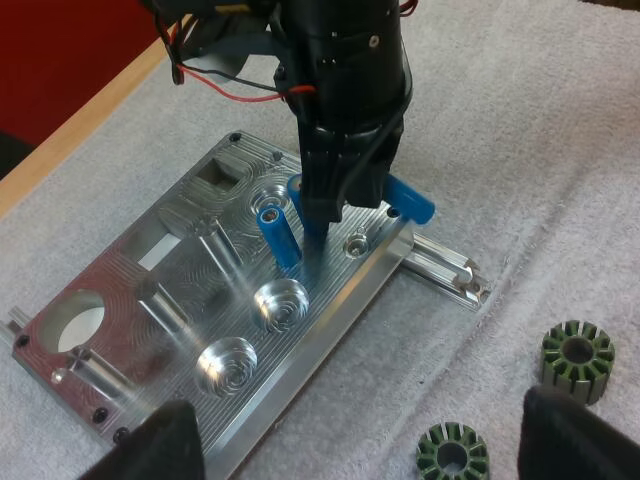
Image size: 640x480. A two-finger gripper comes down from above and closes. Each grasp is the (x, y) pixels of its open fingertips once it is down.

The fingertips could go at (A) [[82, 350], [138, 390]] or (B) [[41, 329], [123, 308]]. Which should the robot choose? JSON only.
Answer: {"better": "A", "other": "misses"}

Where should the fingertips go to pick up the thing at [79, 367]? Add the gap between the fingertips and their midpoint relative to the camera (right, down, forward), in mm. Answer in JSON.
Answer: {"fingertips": [[80, 403], [124, 353]], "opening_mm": 38, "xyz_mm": [-143, 79, 383]}

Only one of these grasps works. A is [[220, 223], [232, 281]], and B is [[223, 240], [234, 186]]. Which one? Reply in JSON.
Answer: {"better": "A", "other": "finger_hits_object"}

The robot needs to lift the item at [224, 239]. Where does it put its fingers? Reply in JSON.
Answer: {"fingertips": [[199, 268], [247, 239]]}

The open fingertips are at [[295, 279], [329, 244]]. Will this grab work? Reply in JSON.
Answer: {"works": false, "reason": "misses"}

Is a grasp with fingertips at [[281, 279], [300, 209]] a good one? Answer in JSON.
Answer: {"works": true}

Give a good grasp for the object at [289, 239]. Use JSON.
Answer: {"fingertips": [[256, 255], [308, 230]]}

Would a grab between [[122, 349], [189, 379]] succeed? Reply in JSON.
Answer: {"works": false, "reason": "misses"}

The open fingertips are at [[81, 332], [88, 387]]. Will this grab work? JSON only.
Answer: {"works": false, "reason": "misses"}

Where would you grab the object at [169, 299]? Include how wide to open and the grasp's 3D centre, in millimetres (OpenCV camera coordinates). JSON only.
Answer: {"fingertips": [[148, 328], [185, 298]], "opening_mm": 30, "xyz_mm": [-109, 41, 401]}

